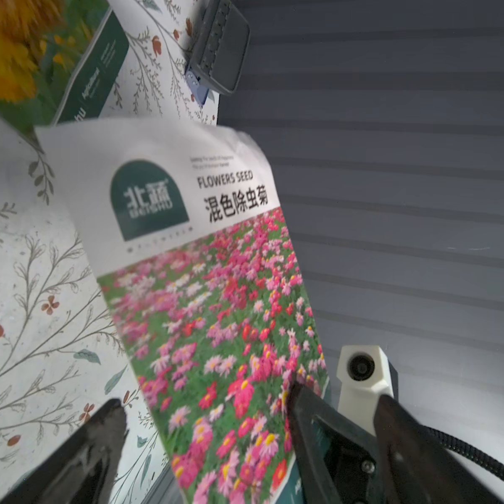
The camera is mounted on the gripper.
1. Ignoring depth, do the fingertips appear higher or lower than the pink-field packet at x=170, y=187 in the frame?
lower
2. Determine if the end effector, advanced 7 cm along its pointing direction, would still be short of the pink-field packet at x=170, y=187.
no
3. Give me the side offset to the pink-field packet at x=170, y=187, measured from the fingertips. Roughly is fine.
left 1 in
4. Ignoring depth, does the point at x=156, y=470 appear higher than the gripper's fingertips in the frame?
no
